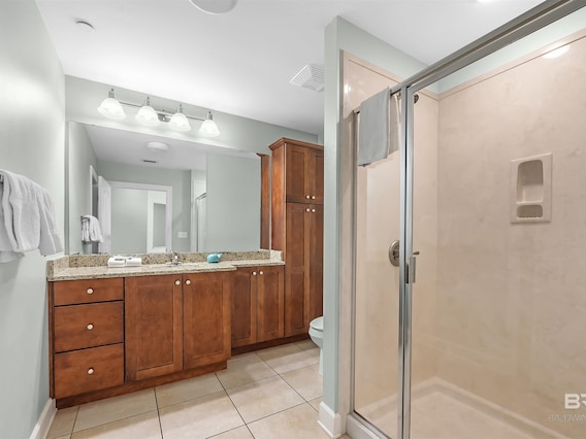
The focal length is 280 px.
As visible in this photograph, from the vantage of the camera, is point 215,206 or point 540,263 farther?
point 215,206

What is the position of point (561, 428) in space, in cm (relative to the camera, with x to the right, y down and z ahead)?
(149, 116, 151)

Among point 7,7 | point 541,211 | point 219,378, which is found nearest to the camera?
point 7,7

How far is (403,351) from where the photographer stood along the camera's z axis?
1518mm

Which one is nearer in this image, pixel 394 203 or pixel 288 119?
pixel 394 203

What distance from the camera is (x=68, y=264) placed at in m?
2.30

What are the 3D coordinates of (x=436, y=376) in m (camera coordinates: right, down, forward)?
(0.95, 1.04, 1.84)

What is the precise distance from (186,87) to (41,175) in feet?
4.35

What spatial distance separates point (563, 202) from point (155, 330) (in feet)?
9.07

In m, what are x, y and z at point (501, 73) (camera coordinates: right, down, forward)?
(1.33, -0.93, 1.76)

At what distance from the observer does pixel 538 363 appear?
5.33 feet

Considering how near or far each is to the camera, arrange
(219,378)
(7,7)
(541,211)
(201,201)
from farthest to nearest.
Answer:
(201,201)
(219,378)
(541,211)
(7,7)

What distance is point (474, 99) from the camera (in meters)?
1.91

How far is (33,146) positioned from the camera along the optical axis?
5.16 ft

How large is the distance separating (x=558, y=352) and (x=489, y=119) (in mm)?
1477

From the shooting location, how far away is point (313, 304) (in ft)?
10.0

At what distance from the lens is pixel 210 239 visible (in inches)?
115

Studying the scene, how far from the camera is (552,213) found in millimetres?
1582

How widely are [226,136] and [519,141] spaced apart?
2.53m

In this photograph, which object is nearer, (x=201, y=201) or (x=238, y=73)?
(x=238, y=73)

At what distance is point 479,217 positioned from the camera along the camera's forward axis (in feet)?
6.17

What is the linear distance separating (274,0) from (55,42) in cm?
153

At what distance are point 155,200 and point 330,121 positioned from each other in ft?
6.18
